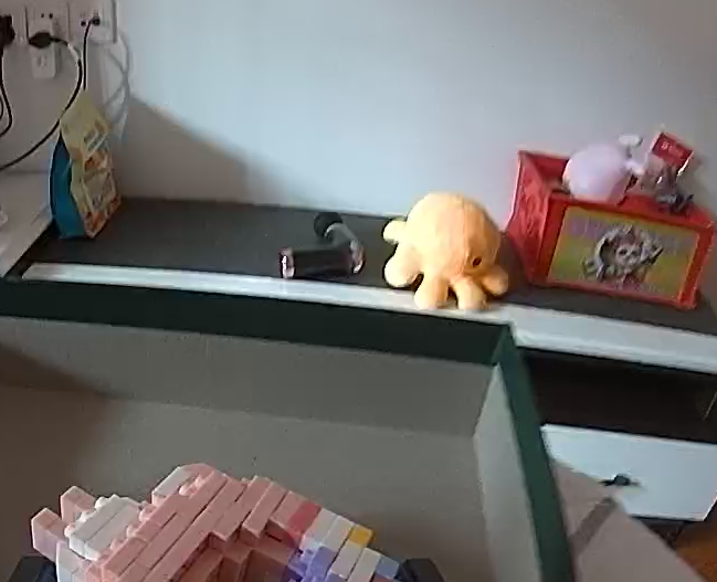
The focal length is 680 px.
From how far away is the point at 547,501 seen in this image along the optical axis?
185mm

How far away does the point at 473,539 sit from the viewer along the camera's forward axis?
9.09 inches

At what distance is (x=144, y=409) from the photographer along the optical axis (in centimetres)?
26.5

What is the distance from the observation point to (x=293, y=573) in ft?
0.338

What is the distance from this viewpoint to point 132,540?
0.310ft

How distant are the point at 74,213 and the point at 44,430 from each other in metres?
0.904

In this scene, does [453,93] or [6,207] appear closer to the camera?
[6,207]

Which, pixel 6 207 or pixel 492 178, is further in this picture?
pixel 492 178

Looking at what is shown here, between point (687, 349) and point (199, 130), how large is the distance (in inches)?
35.96

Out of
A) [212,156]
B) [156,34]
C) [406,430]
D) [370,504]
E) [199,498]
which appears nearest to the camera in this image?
[199,498]

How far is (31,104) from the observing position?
1137 mm

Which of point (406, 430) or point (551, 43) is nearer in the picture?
point (406, 430)

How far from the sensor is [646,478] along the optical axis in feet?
3.497

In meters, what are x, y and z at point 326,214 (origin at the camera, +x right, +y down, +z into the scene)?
(-0.053, -0.131, 1.171)

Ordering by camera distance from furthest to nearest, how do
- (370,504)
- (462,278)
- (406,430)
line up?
(462,278) > (406,430) > (370,504)

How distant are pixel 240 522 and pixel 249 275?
3.027 ft

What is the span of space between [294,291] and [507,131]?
1.705 feet

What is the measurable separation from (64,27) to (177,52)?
0.216m

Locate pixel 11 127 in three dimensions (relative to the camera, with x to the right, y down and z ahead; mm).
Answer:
(-637, -334, 1152)

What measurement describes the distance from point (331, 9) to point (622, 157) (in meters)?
0.536

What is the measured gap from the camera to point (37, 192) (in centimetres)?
111.1

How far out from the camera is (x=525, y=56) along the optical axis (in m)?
1.138

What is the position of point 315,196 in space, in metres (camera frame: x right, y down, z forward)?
(-0.076, -0.177, 1.262)
